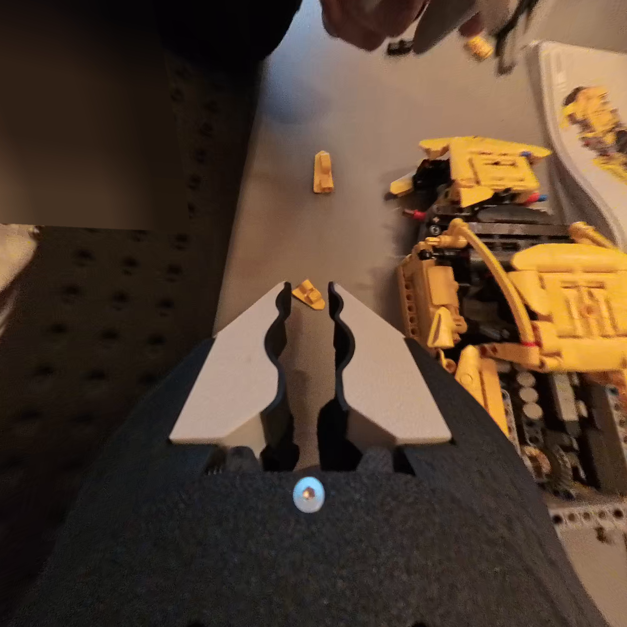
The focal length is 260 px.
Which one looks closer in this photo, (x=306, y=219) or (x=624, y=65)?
(x=306, y=219)

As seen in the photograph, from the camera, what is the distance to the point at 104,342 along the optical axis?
0.466 feet

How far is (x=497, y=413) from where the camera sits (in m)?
0.130

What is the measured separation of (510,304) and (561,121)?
243mm

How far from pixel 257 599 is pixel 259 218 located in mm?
195

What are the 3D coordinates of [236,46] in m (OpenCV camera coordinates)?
(-0.055, -0.190, 0.187)

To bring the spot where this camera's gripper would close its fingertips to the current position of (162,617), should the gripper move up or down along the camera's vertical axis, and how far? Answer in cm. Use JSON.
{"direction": "down", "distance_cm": 5.8}

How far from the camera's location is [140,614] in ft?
0.122

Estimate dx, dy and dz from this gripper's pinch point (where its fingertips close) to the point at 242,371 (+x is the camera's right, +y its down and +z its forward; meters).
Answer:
(-0.021, 0.033, -0.071)

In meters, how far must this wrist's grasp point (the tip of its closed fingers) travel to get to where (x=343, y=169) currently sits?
0.119

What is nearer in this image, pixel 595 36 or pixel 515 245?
pixel 515 245

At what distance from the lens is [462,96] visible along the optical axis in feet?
0.789

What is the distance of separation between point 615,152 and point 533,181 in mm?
150

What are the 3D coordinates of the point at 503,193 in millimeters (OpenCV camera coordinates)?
(124, -79, 172)

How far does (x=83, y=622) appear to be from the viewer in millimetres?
36

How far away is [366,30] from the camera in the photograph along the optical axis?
5.66 inches

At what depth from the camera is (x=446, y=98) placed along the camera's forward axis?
23.8 centimetres

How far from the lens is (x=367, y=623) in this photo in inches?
1.43

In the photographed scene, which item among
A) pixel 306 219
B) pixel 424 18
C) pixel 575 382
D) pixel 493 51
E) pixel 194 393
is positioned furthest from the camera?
pixel 493 51

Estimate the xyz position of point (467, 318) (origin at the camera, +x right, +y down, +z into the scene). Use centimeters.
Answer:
(9.1, 0.3, 15.5)

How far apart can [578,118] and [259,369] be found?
36.2 cm

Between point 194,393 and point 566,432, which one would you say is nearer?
point 194,393

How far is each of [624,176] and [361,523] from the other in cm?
33.7

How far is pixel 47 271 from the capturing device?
144mm

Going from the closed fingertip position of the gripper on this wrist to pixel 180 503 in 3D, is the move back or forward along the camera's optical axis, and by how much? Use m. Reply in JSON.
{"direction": "back", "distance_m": 0.104}

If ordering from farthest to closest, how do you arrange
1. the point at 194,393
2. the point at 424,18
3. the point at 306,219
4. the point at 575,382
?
the point at 306,219, the point at 575,382, the point at 424,18, the point at 194,393
